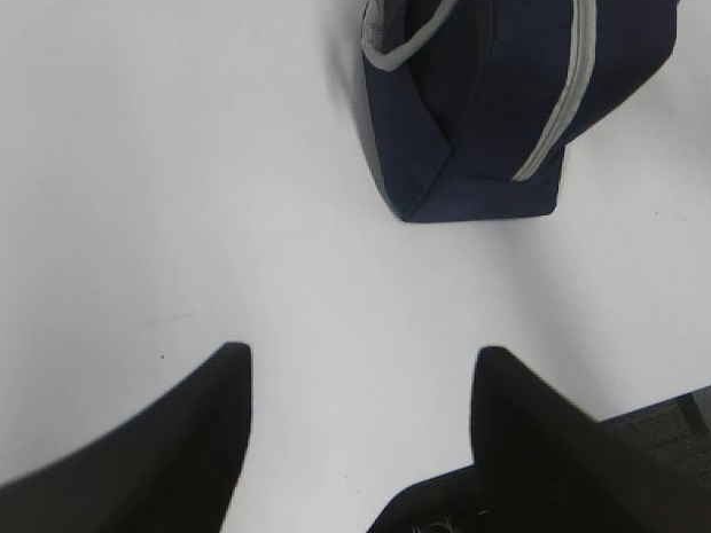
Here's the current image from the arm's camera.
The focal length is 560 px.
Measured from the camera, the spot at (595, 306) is 46.6 centimetres away.
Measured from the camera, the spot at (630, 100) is 55.1 centimetres away.
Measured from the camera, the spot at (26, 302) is 41.2 centimetres away.
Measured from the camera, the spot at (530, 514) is 8.9 centimetres away.
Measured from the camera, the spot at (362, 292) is 44.7 centimetres away.
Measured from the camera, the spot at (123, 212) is 44.6 centimetres away.
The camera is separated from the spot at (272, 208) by 46.4 centimetres.
